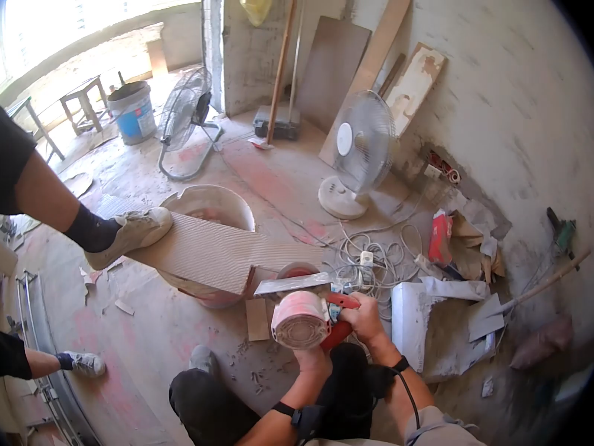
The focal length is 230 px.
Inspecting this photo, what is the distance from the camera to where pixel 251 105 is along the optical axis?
1.415 metres

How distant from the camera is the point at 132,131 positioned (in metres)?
1.047

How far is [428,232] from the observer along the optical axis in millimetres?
1085

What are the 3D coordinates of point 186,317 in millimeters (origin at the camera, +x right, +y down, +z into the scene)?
(-392, 346, 707)

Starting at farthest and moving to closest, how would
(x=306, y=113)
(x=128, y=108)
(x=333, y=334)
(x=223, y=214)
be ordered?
(x=306, y=113) > (x=128, y=108) > (x=223, y=214) > (x=333, y=334)

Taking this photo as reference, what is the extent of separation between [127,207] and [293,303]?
0.530 meters

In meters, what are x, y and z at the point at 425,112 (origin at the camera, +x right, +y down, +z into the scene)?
(0.650, -0.539, 0.914)

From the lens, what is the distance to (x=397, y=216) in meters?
1.154

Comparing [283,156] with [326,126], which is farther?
[326,126]

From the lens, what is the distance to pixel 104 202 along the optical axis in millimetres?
515

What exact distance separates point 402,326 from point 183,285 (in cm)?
74.5

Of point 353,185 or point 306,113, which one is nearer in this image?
point 353,185

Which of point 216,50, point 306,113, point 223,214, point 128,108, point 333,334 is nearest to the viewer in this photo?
point 333,334

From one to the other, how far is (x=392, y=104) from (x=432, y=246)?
2.405 feet

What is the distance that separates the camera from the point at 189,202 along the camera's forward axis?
64.2 cm

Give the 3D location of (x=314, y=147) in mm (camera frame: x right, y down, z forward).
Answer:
(110, -445, 1312)

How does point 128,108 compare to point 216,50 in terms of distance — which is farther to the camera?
point 216,50

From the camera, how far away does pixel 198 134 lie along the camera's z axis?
1.221m

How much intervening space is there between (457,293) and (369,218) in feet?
1.868

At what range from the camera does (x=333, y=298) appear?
1.397ft

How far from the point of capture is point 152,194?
963 millimetres

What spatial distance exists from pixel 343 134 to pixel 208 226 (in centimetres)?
60.9

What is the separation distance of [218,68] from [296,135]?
0.652 meters
